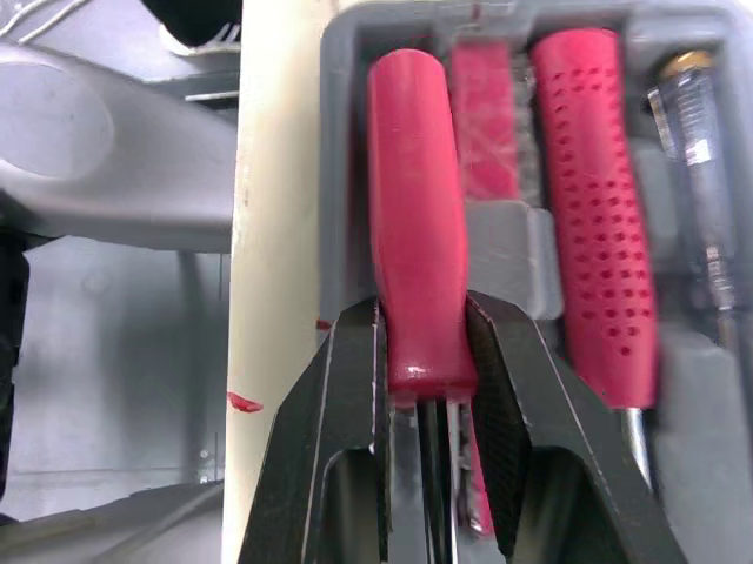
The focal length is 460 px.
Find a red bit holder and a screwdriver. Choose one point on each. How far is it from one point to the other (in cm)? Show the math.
Red bit holder: pixel (610, 317), depth ~ 10.6 cm
Screwdriver: pixel (417, 220), depth ~ 9.3 cm
Gap across the image ~ 5.1 cm
Depth gap = 10.6 - 9.3 = 1.3 cm
Total distance = sqrt(gap across the image**2 + depth gap**2) = sqrt(5.1**2 + 1.3**2) = 5.3 cm
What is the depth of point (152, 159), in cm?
22.8
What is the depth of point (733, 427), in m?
0.100
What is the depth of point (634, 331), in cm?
10.5
